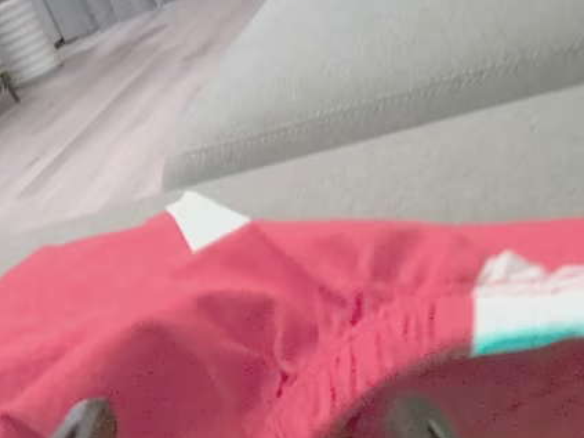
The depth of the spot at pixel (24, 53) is 344.2 cm.
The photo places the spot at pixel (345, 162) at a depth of 38.2 cm.
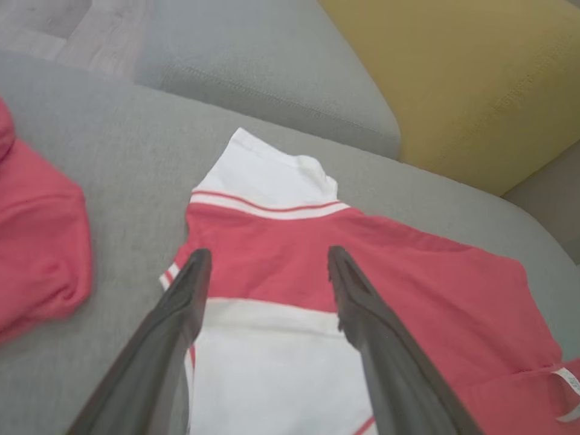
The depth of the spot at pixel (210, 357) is 16.9 cm.
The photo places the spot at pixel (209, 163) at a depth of 27.8 cm.
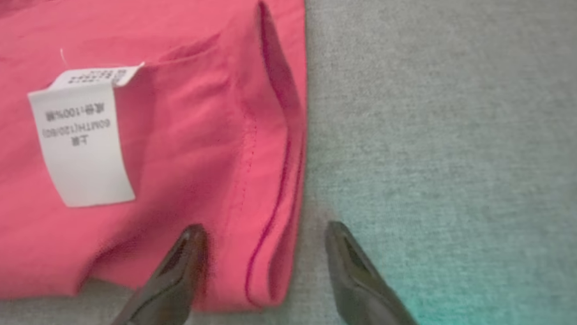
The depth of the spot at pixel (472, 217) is 9.6 cm.
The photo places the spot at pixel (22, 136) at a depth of 12.6 cm.
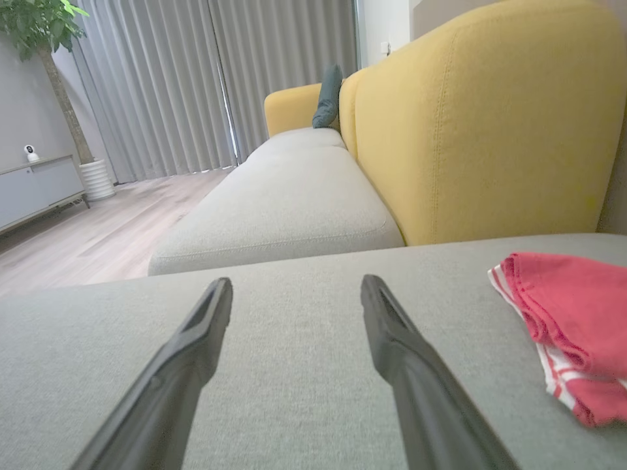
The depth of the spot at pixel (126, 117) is 361.4 cm.
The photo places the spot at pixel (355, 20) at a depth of 334.1 cm.
